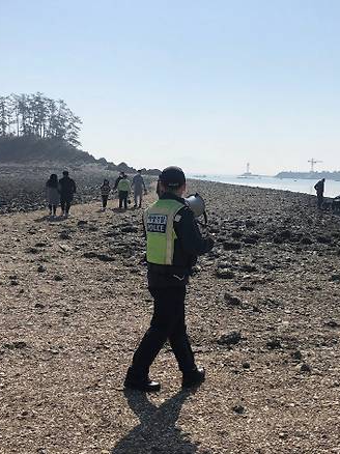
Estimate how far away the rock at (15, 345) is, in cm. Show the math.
Edges: (4, 345), (27, 344)
True span ~ 30.3 cm
Span in the image = sqrt((27 - 4)**2 + (345 - 344)**2) = 23 px
Focal length ~ 520 px
Distance = focal length * true span / span in the image = 520 * 30.3 / 23 = 685.0 cm
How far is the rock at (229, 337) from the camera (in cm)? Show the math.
Edges: (217, 343), (241, 335)
True span ~ 36.5 cm
Span in the image = sqrt((241 - 217)**2 + (343 - 335)**2) = 25 px
Distance = focal length * true span / span in the image = 520 * 36.5 / 25 = 759.2 cm
